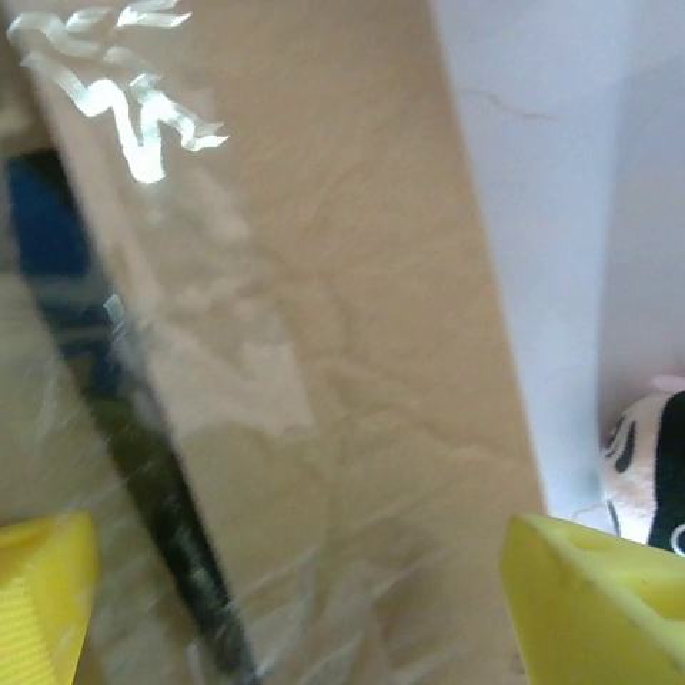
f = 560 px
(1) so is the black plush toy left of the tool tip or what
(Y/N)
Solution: N
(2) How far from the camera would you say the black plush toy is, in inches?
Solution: Roughly 11.3 inches
